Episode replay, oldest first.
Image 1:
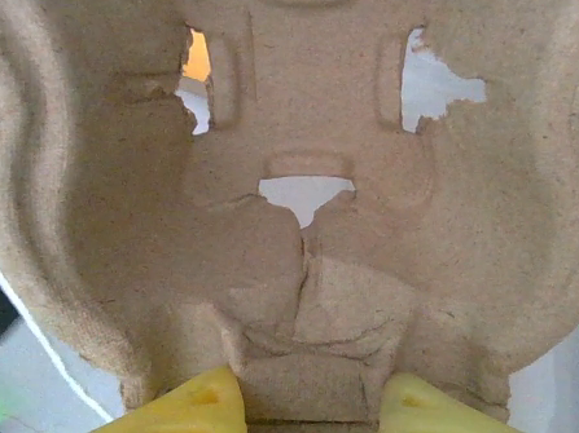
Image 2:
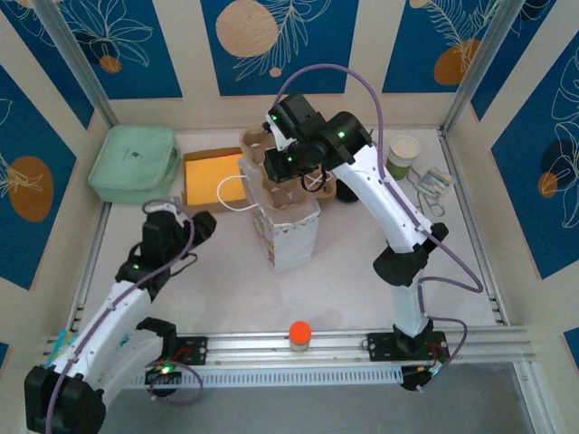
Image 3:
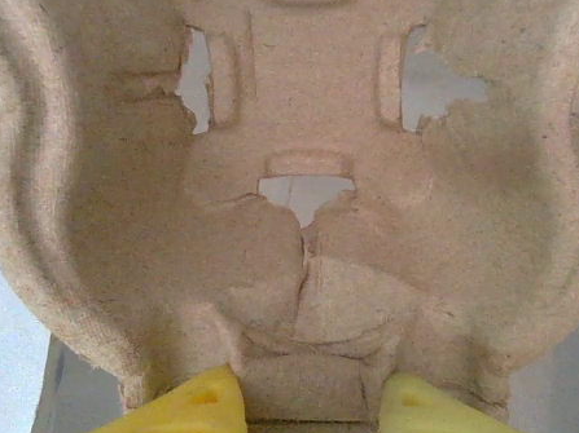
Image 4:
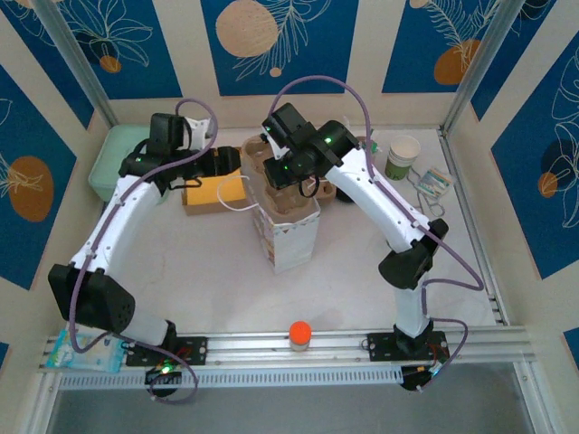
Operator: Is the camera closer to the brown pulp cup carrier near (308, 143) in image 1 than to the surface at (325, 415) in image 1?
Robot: No
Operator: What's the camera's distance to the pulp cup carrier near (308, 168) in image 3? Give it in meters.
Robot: 0.119
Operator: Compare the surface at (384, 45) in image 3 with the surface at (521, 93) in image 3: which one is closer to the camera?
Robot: surface at (521, 93) in image 3
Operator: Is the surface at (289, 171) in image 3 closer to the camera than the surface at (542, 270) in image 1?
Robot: No
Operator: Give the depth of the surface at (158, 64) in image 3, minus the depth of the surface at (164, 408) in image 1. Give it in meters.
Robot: 0.023
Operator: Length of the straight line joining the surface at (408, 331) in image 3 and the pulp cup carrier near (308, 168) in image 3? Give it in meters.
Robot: 0.044
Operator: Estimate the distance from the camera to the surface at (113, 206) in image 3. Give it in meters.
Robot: 0.093
